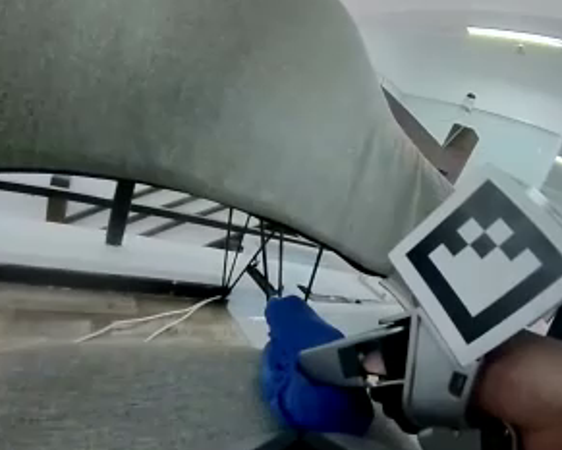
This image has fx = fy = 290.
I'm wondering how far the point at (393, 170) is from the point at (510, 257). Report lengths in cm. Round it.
20 cm

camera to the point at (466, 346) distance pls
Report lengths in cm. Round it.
10 cm

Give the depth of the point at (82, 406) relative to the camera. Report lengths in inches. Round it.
5 in

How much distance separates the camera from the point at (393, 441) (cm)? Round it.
17 cm

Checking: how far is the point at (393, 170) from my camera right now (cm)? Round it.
28 cm

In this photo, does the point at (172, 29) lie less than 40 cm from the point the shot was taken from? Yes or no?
yes

